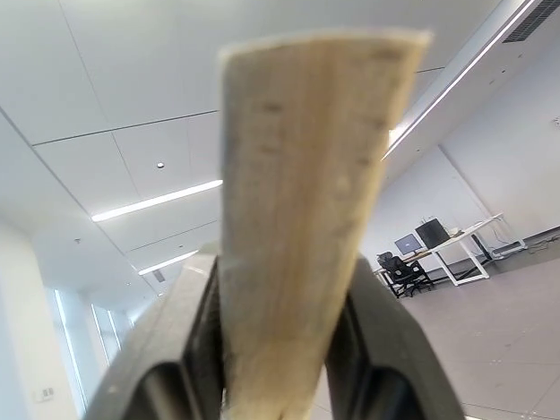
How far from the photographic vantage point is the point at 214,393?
0.062 m

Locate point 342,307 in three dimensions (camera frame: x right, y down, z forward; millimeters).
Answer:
(15, 23, 62)

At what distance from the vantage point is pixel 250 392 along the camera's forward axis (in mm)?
68

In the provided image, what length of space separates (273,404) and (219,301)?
3.4 centimetres

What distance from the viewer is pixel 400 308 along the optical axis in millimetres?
62

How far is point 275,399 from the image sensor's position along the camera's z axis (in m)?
0.069

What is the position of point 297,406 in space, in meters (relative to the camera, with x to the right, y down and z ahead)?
(0.005, 0.054, 0.072)

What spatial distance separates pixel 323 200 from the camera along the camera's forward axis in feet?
0.176

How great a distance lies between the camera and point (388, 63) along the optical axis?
0.047 m

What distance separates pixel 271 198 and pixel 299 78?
21 millimetres

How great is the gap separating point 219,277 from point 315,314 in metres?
0.024

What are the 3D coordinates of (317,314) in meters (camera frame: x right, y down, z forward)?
(0.009, 0.024, 0.061)

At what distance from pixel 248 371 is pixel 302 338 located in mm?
16

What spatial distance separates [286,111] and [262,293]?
3.8cm

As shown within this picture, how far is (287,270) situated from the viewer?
5.8cm

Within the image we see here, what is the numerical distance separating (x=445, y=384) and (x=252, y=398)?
0.046m

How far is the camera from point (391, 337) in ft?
0.184

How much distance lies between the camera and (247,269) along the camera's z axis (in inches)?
2.30
